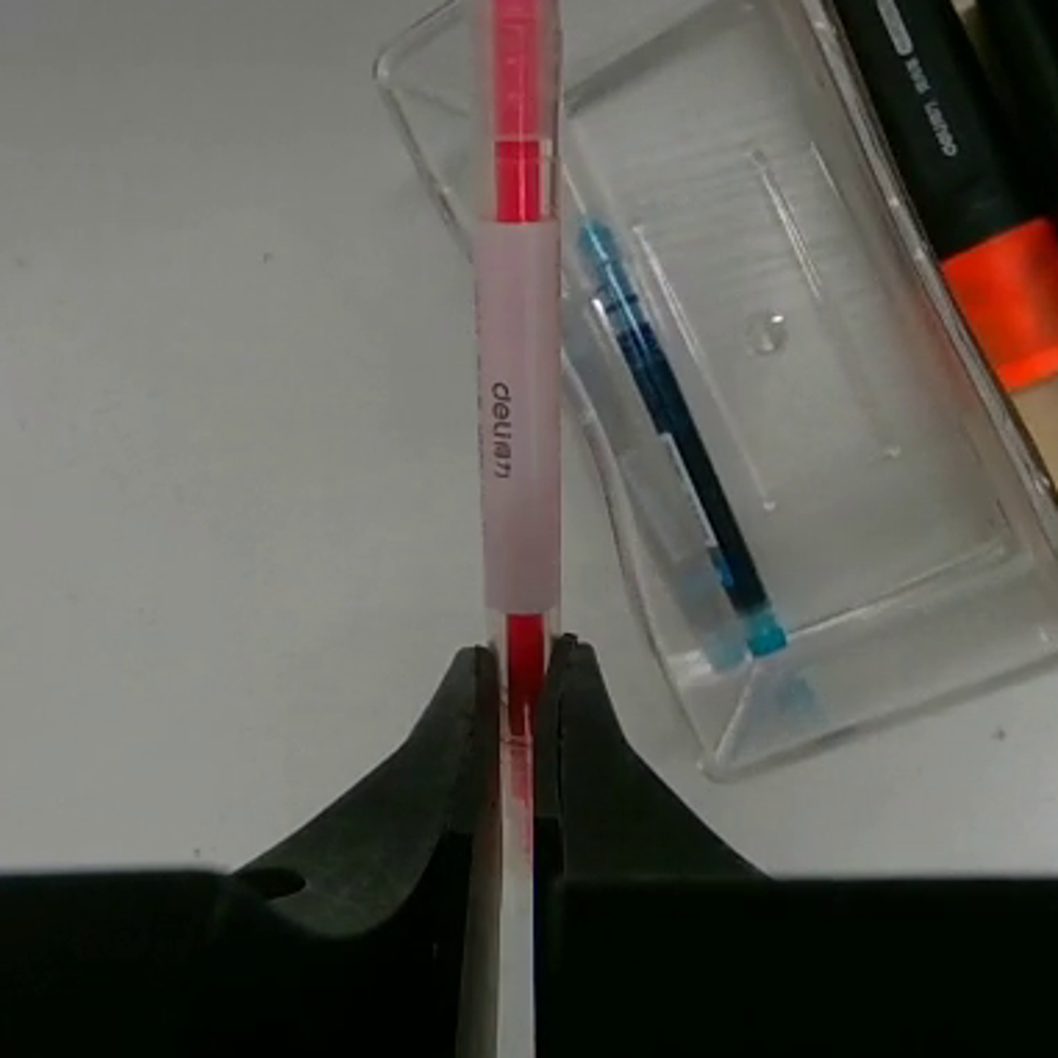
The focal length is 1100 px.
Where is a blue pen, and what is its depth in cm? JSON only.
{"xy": [617, 298], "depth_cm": 26.8}
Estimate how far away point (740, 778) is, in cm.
28.2
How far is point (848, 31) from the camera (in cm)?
23.8
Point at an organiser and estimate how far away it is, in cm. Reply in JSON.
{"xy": [853, 559], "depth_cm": 26.7}
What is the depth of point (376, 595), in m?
0.295
